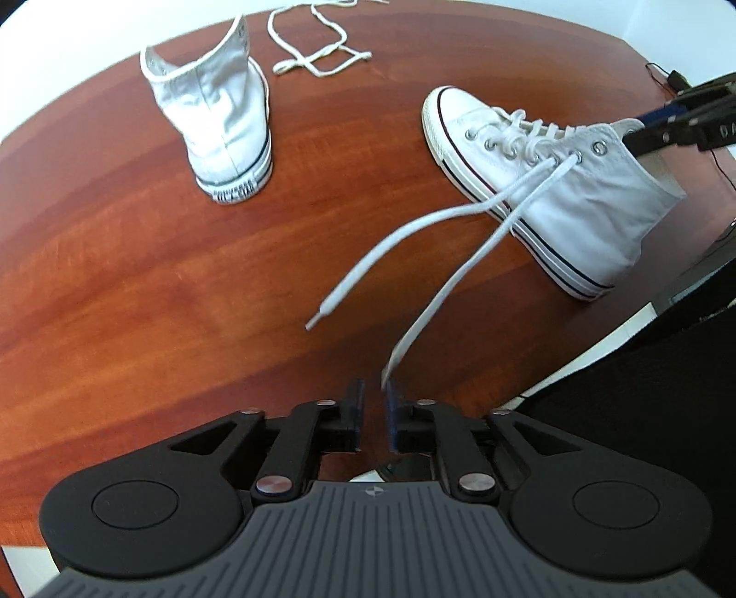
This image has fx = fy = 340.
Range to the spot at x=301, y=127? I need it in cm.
30.4 cm
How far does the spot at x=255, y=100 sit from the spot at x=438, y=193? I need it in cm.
18.3 cm
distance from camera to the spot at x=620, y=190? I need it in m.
0.171 m
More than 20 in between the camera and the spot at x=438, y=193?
No
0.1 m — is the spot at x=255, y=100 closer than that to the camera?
No
